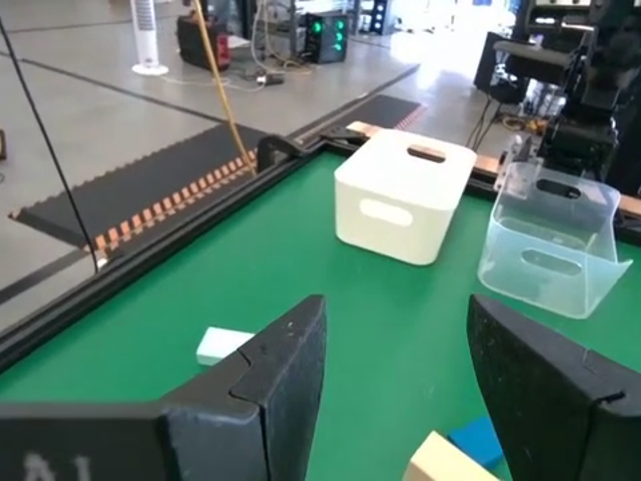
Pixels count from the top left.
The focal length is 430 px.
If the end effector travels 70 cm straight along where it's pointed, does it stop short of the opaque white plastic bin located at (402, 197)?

nope

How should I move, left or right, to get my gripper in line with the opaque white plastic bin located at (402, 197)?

That's right.

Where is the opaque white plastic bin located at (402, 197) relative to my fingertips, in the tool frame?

It's 3.7 cm to the right, 5.3 cm down and 34.8 cm forward in the gripper's frame.

